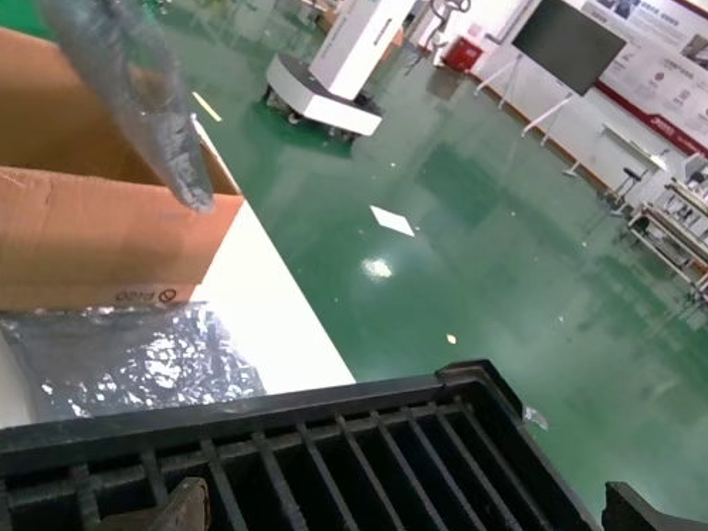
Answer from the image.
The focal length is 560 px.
The spot at 304,165 vs the spot at 680,47: is the first one farther from the camera?
A. No
B. Yes
A

The spot at 626,77 vs the spot at 592,250: is the first one farther from the camera?
A. Yes
B. No
A

The spot at 552,435 vs the spot at 338,61: is the first one farther from the camera?
A. Yes
B. No
B

What's the camera depth reading for the spot at 650,80?
A. 22.8 meters
B. 12.4 meters
C. 6.8 meters
D. 3.7 meters
C

I'd like to know the distance between the spot at 592,250 and the spot at 552,435.
A. 3.3 meters
B. 1.9 meters
C. 1.1 meters
A

